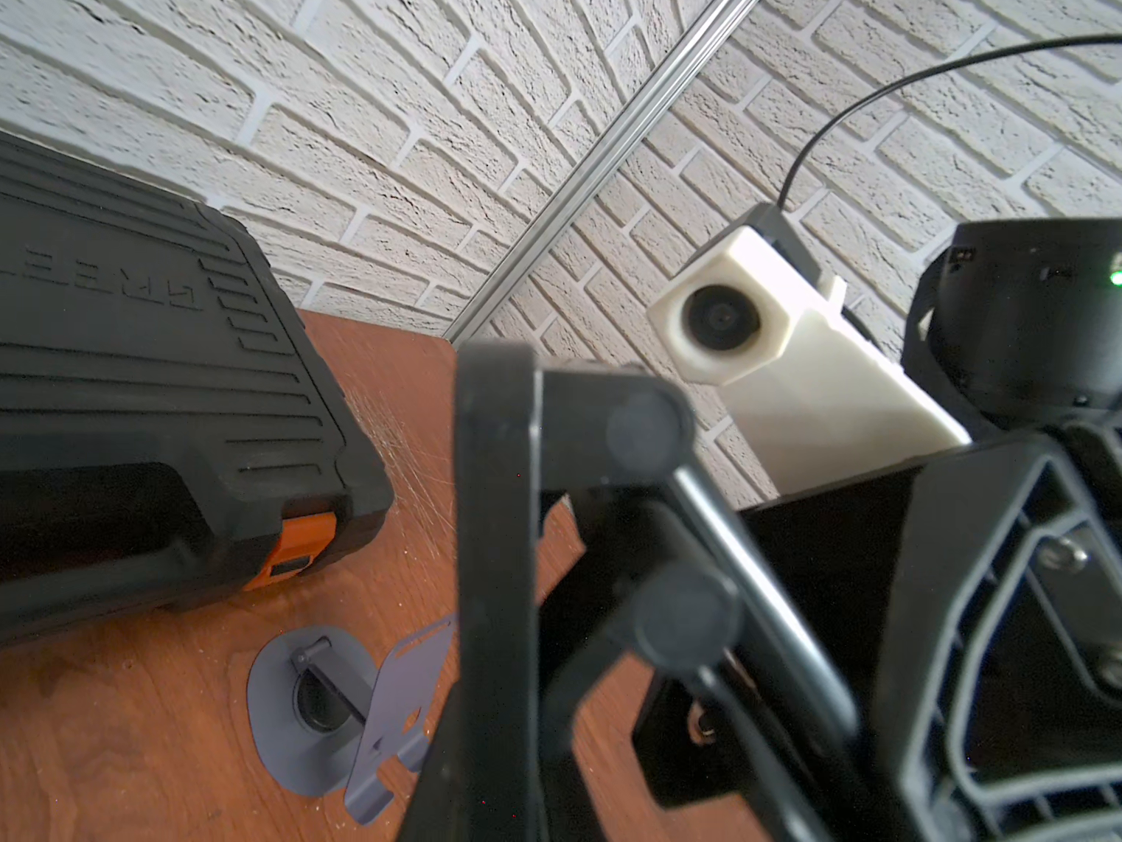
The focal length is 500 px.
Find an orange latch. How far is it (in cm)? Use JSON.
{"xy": [307, 533], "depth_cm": 27.0}
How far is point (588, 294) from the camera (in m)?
0.715
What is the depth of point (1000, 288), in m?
0.168
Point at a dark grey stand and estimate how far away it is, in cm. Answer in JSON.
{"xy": [337, 717], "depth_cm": 27.6}
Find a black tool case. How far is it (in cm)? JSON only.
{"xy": [77, 413], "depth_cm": 20.8}
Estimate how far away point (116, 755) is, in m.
0.208
